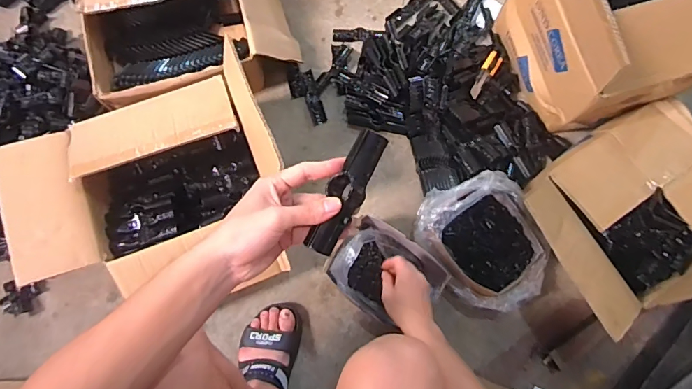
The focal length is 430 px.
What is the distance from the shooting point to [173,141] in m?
0.76

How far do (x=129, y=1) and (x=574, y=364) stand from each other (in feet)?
3.75

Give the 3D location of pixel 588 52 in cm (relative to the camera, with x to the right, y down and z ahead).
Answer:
(38.8, -22.7, 68.3)

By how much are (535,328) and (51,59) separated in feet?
3.78

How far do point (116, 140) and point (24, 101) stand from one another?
0.28m

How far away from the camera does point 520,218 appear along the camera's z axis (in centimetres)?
84.7

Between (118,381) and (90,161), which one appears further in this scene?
(90,161)

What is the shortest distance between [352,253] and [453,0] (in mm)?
697

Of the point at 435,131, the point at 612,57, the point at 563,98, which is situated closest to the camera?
the point at 612,57

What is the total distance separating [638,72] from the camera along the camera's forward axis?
2.408ft

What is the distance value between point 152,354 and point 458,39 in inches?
35.27

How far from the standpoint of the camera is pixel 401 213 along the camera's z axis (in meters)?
0.92

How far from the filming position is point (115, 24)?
2.984ft

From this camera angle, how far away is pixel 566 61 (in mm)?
767

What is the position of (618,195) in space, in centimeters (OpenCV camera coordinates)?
(51.2, 0.2, 79.9)

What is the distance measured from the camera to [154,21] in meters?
0.97

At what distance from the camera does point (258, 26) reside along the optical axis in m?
0.90

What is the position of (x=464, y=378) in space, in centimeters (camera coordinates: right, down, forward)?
(16.0, 24.8, 57.6)

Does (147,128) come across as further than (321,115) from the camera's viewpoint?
No

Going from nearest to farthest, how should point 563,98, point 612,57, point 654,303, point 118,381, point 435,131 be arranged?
point 118,381 < point 612,57 < point 654,303 < point 563,98 < point 435,131

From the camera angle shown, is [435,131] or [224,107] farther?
[435,131]

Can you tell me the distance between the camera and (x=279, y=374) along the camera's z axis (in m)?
0.76

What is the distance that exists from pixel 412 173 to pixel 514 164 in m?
0.22
